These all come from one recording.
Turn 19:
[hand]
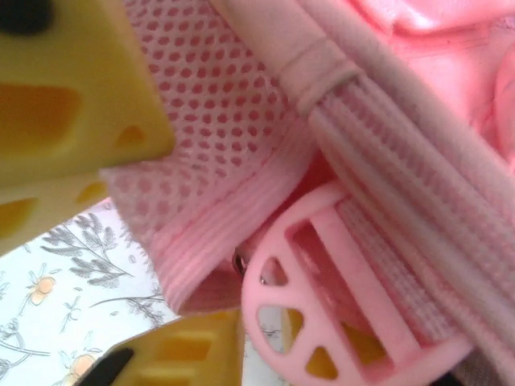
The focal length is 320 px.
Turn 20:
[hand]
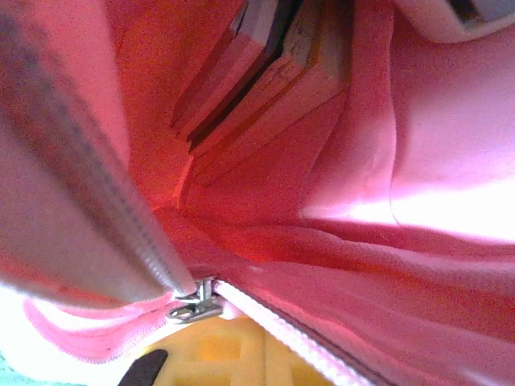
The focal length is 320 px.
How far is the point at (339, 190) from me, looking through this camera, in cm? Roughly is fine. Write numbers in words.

Thirteen centimetres

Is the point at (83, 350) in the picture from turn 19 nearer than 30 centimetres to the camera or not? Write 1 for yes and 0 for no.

1

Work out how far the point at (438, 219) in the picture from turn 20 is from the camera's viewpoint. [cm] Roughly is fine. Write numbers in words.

Eleven centimetres

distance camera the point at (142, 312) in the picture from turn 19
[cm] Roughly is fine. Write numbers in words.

Nineteen centimetres

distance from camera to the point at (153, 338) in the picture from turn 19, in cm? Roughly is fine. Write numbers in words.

Seven centimetres

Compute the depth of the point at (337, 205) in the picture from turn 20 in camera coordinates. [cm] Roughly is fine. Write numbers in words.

Thirteen centimetres

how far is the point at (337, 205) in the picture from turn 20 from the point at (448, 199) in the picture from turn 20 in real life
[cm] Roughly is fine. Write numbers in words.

Four centimetres

